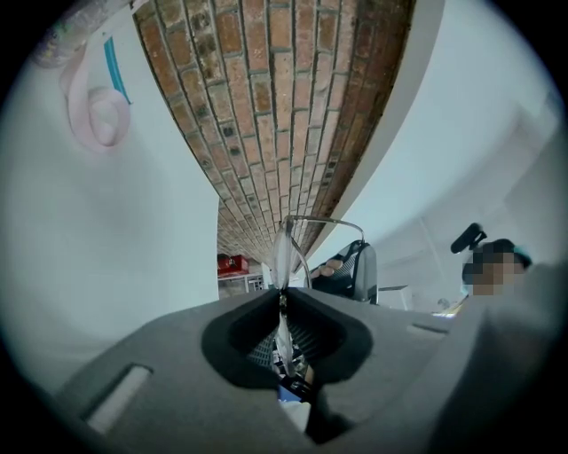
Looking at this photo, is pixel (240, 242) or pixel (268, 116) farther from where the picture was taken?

Pixel (240, 242).

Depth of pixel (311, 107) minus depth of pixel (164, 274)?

109 millimetres.

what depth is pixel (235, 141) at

396 millimetres.

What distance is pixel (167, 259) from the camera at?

251 millimetres.

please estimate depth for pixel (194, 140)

347 millimetres.

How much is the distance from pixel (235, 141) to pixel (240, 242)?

982 millimetres.

